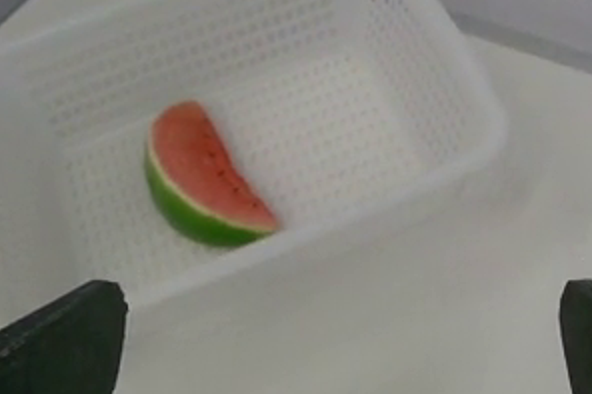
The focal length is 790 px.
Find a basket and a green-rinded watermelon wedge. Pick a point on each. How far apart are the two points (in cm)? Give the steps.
Basket: at (349, 97), depth ≈ 64.6 cm
Green-rinded watermelon wedge: at (203, 197), depth ≈ 56.8 cm
Difference across the image ≈ 13.2 cm
Depth difference = 64.6 − 56.8 = 7.8 cm
Distance = √(difference across the image² + depth difference²) = √(13.2² + 7.8²) = 15.3 cm
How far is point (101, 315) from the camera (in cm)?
13.4
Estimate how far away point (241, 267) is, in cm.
45.4
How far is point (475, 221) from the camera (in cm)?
57.2
